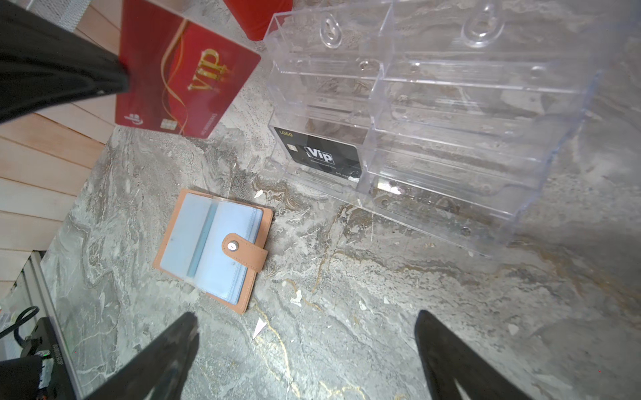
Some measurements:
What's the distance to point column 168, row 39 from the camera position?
~9.9 centimetres

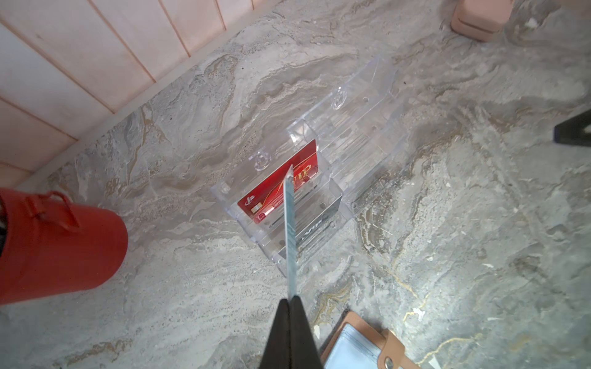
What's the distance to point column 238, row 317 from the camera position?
~23.5 centimetres

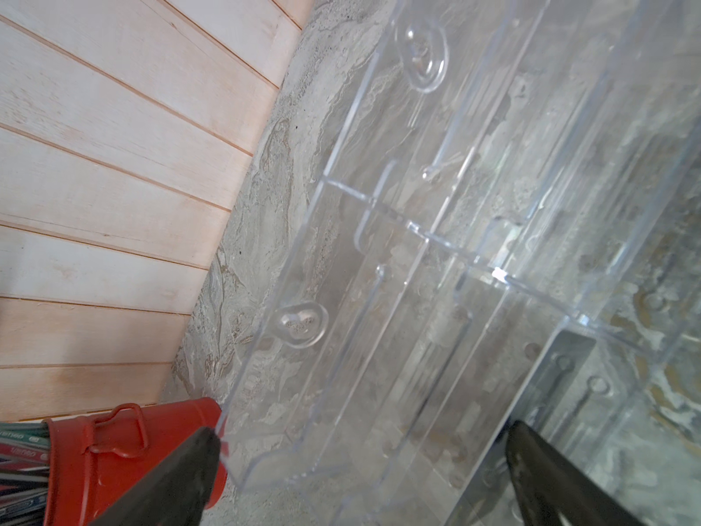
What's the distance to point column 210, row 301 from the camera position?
~32.4 centimetres

